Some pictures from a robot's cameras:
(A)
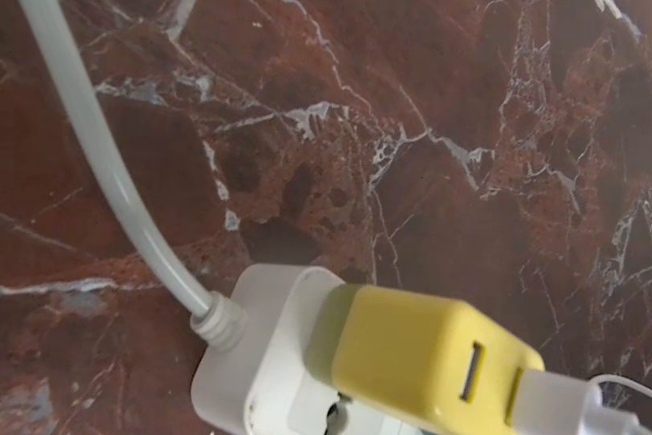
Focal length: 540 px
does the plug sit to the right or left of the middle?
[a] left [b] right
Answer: b
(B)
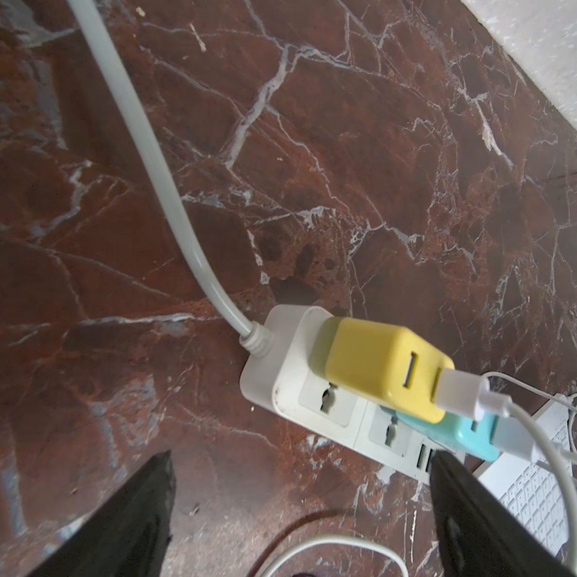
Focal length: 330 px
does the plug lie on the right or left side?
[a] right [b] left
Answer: a
